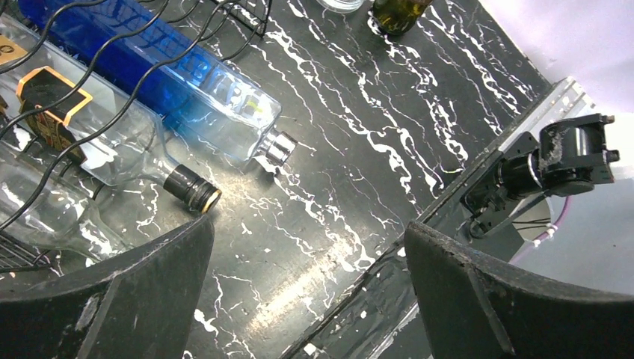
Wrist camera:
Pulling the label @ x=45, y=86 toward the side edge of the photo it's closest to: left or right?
left

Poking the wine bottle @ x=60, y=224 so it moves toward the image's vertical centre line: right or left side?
left

